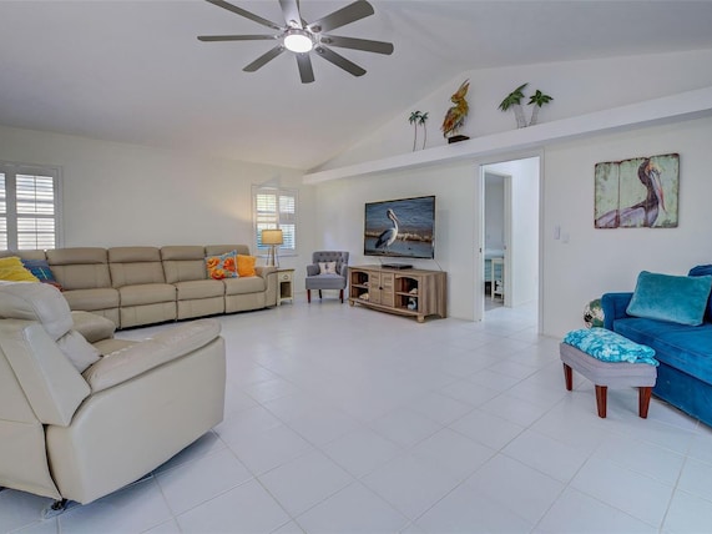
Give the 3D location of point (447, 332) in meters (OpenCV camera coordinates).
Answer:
(1.12, 0.80, 4.36)

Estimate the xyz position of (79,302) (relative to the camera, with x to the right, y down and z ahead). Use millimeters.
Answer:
(-3182, 410, 4315)

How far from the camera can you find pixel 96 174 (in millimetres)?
5251

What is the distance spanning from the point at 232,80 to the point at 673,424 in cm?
494

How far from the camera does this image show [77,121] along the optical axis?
4664mm

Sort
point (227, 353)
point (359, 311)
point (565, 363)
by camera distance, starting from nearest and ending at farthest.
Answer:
point (565, 363) → point (227, 353) → point (359, 311)

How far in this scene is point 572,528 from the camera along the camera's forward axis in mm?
1373

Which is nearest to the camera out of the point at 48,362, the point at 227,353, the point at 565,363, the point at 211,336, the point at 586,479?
the point at 48,362

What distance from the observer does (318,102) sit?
4855 millimetres

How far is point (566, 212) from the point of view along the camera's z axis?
12.7ft

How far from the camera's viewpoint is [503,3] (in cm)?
282

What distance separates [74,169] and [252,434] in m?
4.94

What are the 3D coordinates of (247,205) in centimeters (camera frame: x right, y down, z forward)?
(-196, -113, 668)

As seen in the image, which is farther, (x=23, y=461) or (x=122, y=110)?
(x=122, y=110)

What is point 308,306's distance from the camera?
615 cm

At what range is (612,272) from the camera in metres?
3.54

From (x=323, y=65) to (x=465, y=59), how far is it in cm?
164

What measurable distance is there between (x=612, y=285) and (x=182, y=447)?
392cm

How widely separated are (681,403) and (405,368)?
189 cm

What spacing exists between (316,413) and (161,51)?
359cm

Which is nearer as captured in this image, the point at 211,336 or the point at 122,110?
the point at 211,336

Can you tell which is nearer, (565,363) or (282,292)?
(565,363)

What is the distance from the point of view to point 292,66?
400 centimetres
